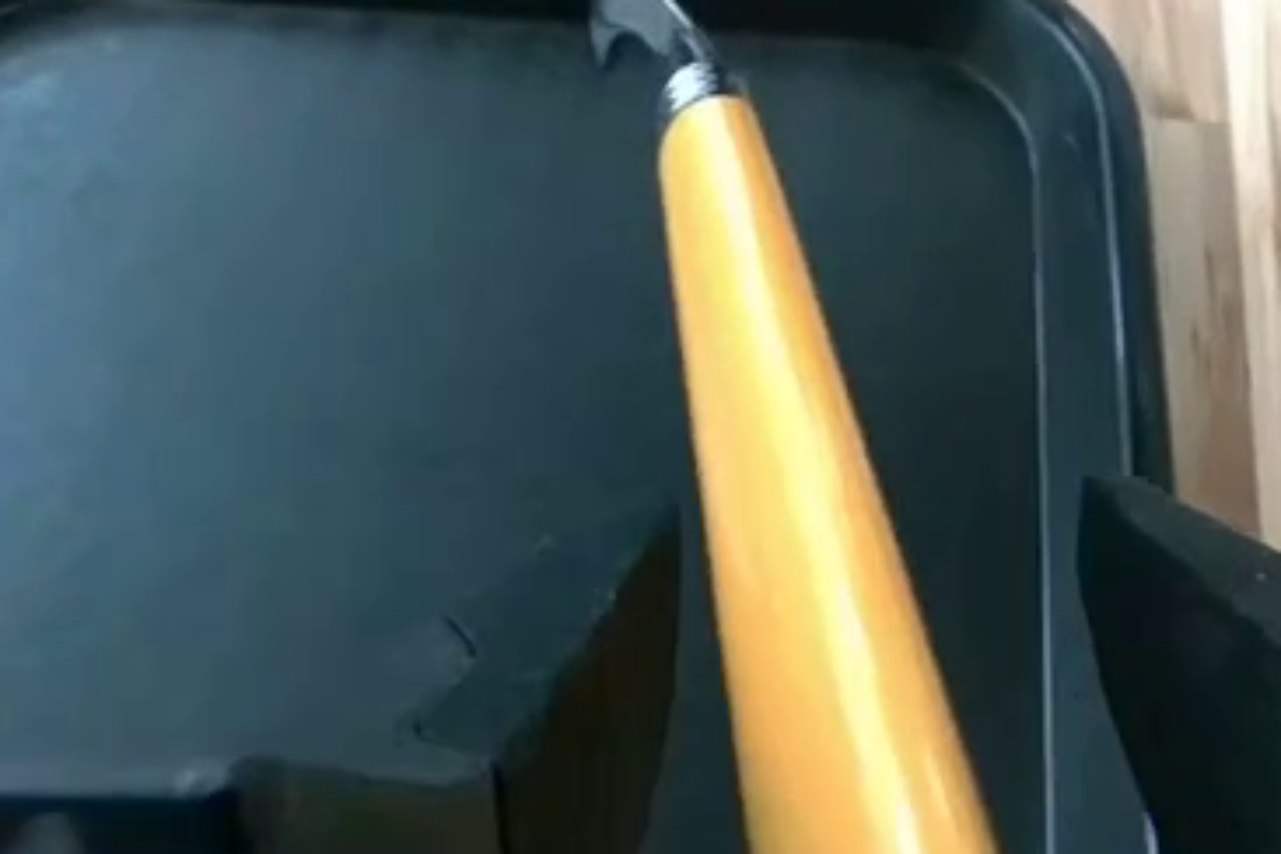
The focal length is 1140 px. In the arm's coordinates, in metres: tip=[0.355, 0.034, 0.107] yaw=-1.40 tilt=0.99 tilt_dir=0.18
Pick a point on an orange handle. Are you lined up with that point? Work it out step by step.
Orange handle: pixel (803, 533)
Where the gripper would land if lowered vertically: (868, 826)
Error right in the image: about -0.008 m
Error up in the image: about -0.014 m (as if seen from straight overhead; perspective puts the point's pixel above the landing spot)
Image right, in the arm's axes = (cos(yaw), sin(yaw)) = (cos(-1.40), sin(-1.40)) = (0.170, -0.985)
Image up, in the arm's axes = (-sin(yaw), cos(yaw)) = (0.985, 0.170)
Move = error right * image right + error up * image up = -0.008 * (0.170, -0.985) + (-0.014) * (0.985, 0.170) = (-0.015, 0.005) m
New position = tip + move = (0.355, 0.034) + (-0.015, 0.005) = (0.340, 0.039) m
Distance to move = sqrt((-0.015)^2 + 0.005^2) = 0.016 m
Lined up (within 0.02 m)? 0.016 < 0.02, so yes
